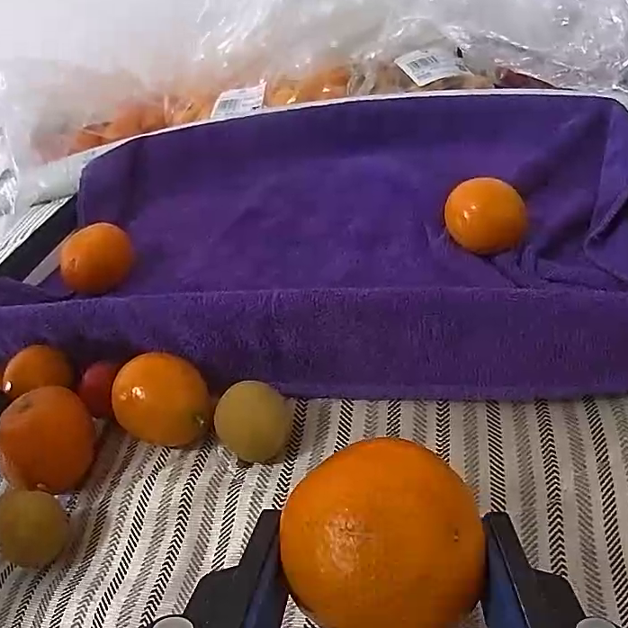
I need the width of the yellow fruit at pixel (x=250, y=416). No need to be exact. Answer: 1 in
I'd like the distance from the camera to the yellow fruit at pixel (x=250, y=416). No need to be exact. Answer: 6 in
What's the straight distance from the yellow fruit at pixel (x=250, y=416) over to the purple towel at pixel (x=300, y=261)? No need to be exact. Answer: 4 in
